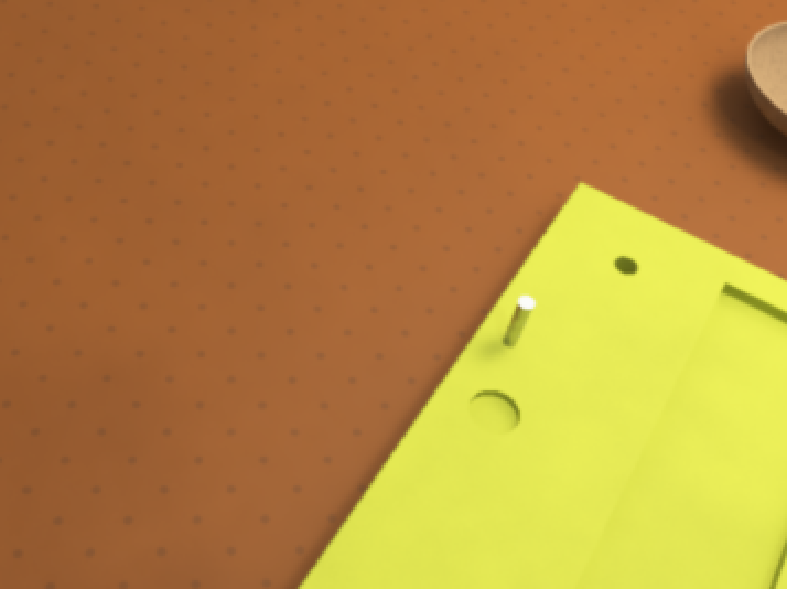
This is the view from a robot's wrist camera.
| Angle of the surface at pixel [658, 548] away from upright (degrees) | 90 |
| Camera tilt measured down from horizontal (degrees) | 49 |
